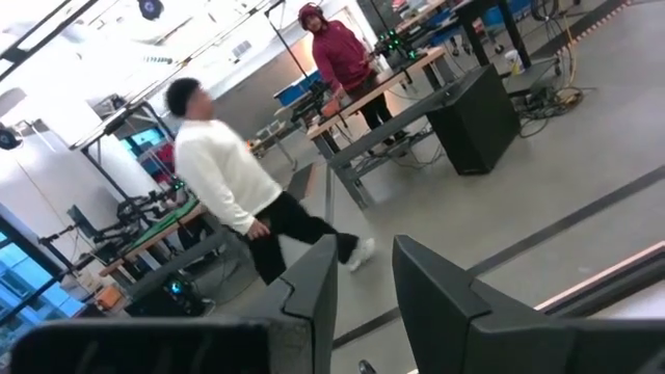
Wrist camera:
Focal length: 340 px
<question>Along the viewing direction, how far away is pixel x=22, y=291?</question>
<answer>142.5 inches from the camera.</answer>
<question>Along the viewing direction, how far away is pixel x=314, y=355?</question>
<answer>2.5 inches from the camera.</answer>
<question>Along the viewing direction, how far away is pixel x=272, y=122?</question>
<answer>212.2 inches from the camera.</answer>
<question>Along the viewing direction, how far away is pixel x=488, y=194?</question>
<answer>84.8 inches from the camera.</answer>
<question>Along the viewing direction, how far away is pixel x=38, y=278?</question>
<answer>145.3 inches from the camera.</answer>
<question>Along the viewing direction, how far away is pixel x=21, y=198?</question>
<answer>141.4 inches from the camera.</answer>
